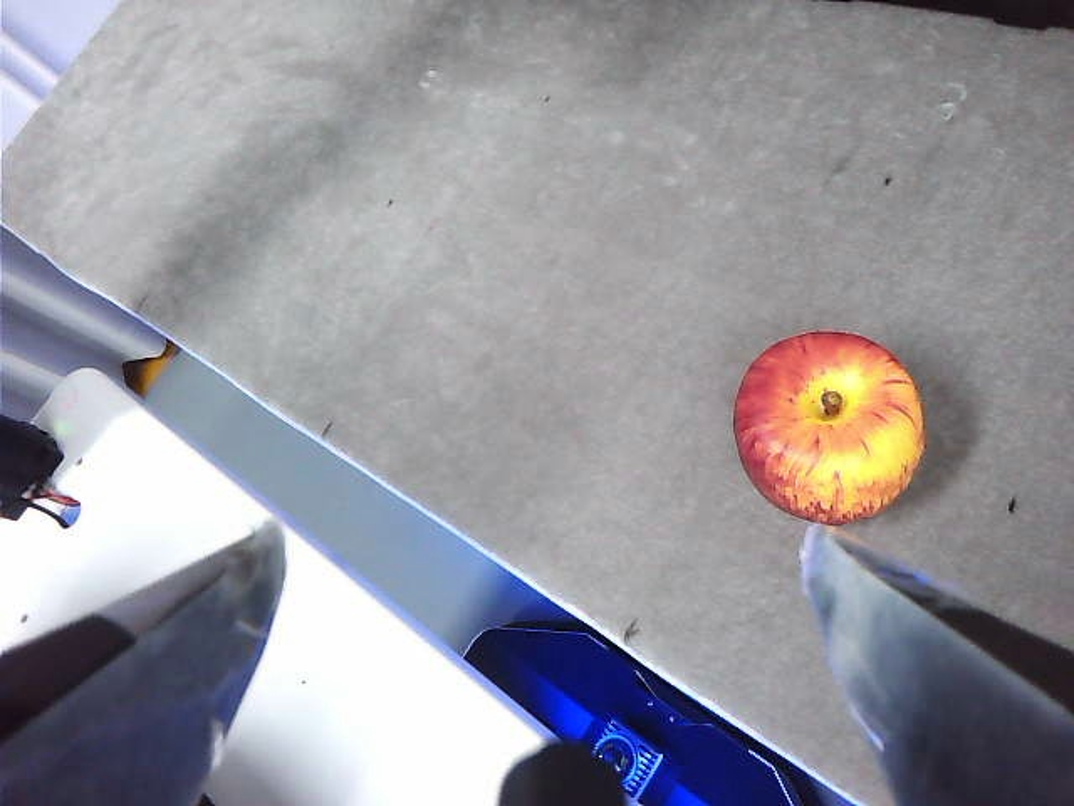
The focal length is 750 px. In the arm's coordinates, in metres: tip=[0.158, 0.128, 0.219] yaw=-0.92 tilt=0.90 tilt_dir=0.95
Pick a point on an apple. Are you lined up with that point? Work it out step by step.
Apple: pixel (831, 425)
Where the gripper would land if lowered straight down: (723, 686)
Error right in the picture ≈ 0.056 m
Error up in the picture ≈ 0.080 m
Picture right, in the arm's axes = (cos(yaw), sin(yaw)) = (cos(-0.92), sin(-0.92)) = (0.606, -0.796)
Picture up, in the arm's axes = (-sin(yaw), cos(yaw)) = (0.796, 0.606)
Move = error right × picture right + error up × picture up = 0.056 × (0.606, -0.796) + 0.080 × (0.796, 0.606) = (0.098, 0.004) m
Target = tip + move = (0.158, 0.128) + (0.098, 0.004) = (0.256, 0.132) m
Distance to move = √(0.098² + 0.004²) = 0.098 m
Lined up (within 0.02 m)? 0.098 ≥ 0.02, so no
